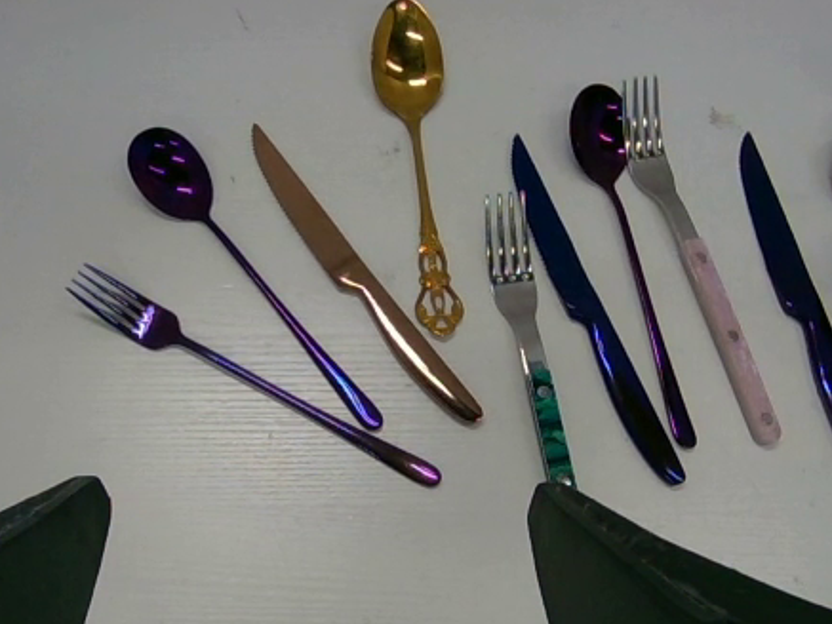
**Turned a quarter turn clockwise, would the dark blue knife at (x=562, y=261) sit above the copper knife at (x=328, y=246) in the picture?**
no

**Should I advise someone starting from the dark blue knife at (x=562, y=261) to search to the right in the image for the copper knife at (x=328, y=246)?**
no

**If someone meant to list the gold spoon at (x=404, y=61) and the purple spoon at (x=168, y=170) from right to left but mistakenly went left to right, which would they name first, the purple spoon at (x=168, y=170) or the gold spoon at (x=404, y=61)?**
the purple spoon

